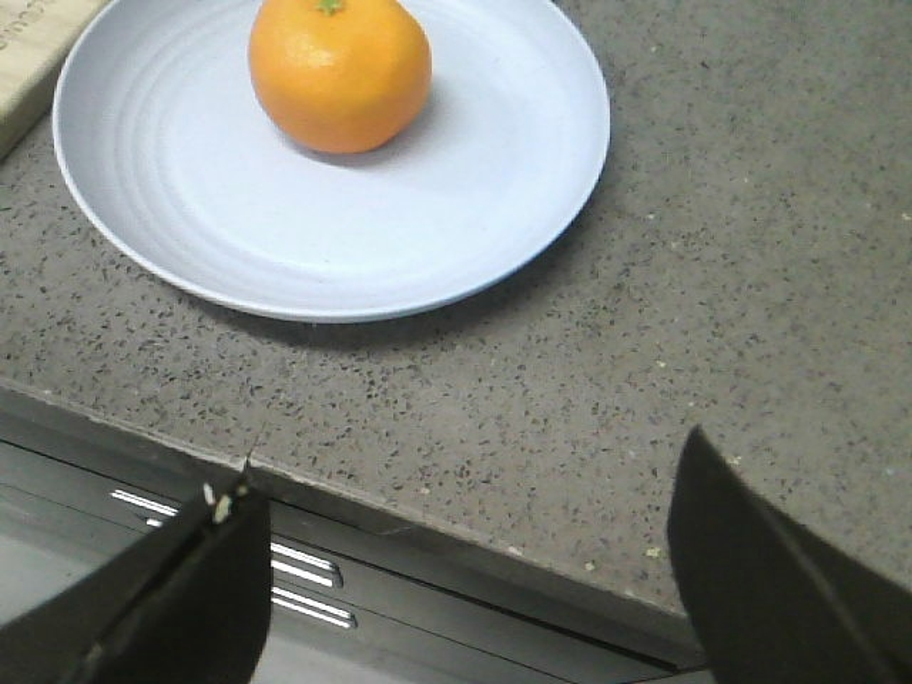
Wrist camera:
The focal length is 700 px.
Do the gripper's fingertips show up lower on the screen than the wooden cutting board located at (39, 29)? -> yes
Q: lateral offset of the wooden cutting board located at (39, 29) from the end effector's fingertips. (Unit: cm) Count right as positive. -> -19.3
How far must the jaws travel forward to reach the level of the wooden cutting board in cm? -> 24.9
